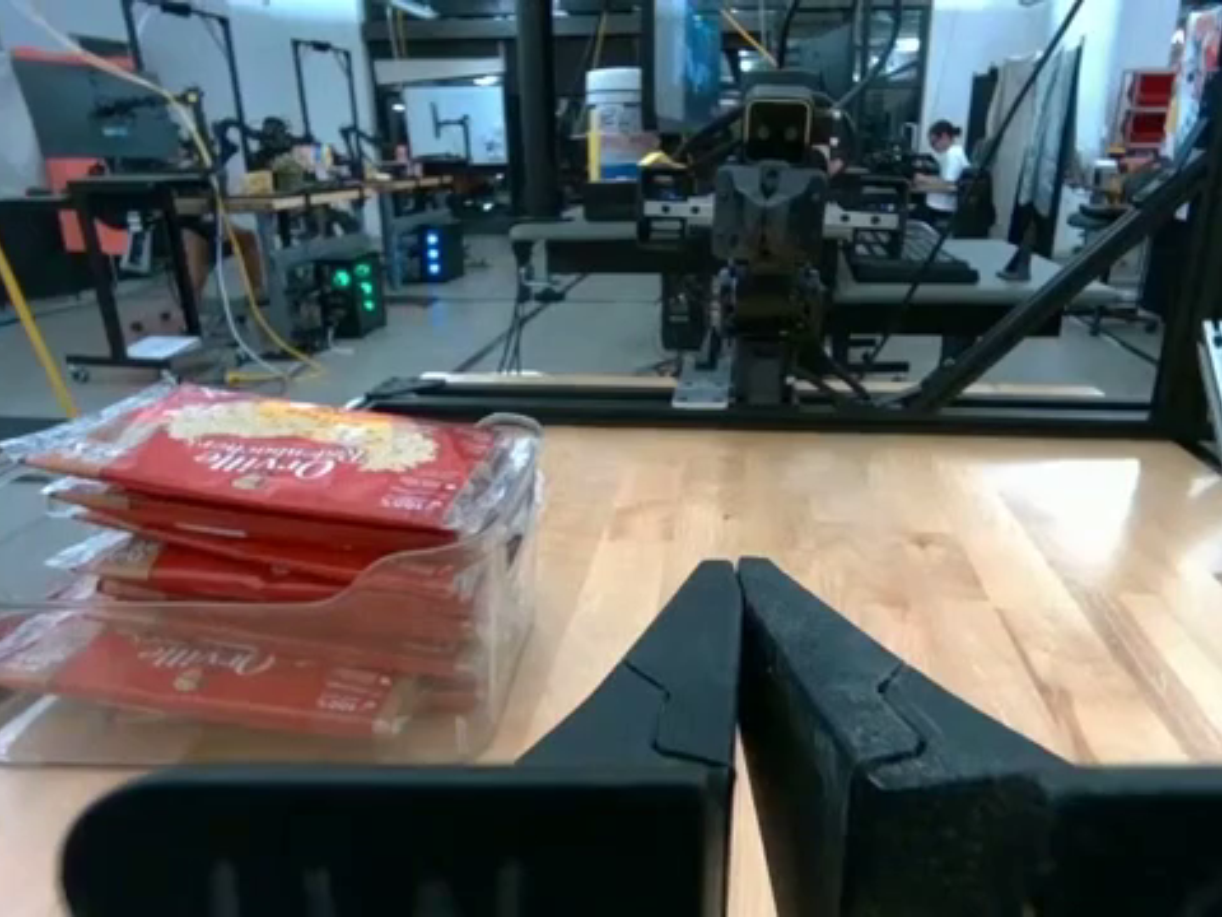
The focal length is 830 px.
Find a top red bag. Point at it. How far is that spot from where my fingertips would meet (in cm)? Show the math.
Where the fingertips would meet: pixel (740, 611), depth: about 11.0 cm
Top red bag: pixel (194, 444), depth: about 32.6 cm
Ahead = object depth - fingertip depth = 32.6 - 11.0 = 21.6 cm
Right of the fingertips: about -19.6 cm
Down from the fingertips: about -2.8 cm
Total distance = sqrt(ahead^2 + right^2 + down^2) = sqrt(21.6^2 + (-19.6)^2 + (-2.8)^2) = 29.3 cm
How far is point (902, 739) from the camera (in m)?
0.061
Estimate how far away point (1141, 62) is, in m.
4.813
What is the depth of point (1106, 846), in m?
0.035
